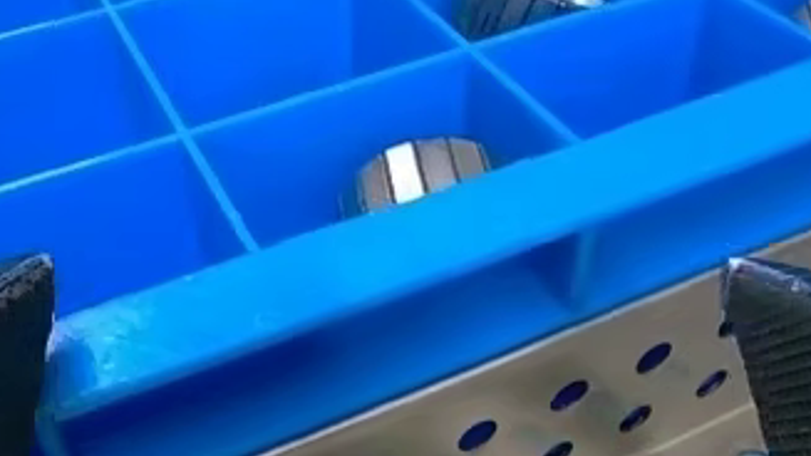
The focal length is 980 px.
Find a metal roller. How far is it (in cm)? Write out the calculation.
Pixel: (410, 172)
Opposite edges: (354, 192), (479, 145)
Size in pixels = √((479 − 354)² + (192 − 145)²) = 134 px
Actual size ≈ 2.2 cm
Distance from the camera = focal length × actual size / size in pixels = 980 × 2.2 / 134 = 16.1 cm
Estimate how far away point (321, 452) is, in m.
0.12
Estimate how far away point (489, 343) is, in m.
0.12
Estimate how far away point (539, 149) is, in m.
0.17
